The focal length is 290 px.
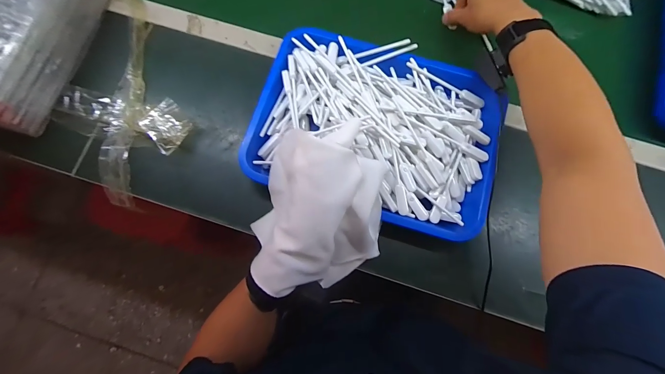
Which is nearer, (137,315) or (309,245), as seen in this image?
(309,245)

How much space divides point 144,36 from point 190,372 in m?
0.540

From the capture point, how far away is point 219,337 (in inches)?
14.63

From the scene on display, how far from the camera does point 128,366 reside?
3.285ft

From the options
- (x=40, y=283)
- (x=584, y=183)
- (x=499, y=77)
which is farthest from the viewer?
(x=40, y=283)

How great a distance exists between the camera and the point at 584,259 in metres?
0.271

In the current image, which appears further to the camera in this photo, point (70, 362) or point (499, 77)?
point (70, 362)

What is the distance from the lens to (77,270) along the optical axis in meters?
1.017

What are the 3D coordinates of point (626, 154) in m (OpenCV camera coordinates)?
(0.286, -0.032, 0.284)

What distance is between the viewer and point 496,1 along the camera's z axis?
16.51 inches

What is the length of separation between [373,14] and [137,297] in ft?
3.913

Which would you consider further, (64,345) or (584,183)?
(64,345)

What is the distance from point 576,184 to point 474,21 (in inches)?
11.60

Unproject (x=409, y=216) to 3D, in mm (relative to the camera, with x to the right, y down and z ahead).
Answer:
(110, 43, 417)

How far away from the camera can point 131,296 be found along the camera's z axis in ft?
3.515

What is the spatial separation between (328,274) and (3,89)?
20.91 inches

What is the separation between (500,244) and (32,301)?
1447 mm

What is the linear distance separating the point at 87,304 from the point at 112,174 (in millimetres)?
937

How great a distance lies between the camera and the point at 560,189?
30.9 cm

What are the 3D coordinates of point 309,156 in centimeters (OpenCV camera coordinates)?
(-2.5, -3.3, 32.3)

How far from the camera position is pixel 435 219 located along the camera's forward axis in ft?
1.382

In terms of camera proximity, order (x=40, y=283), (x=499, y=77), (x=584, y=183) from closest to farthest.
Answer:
(x=584, y=183), (x=499, y=77), (x=40, y=283)

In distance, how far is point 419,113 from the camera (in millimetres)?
440
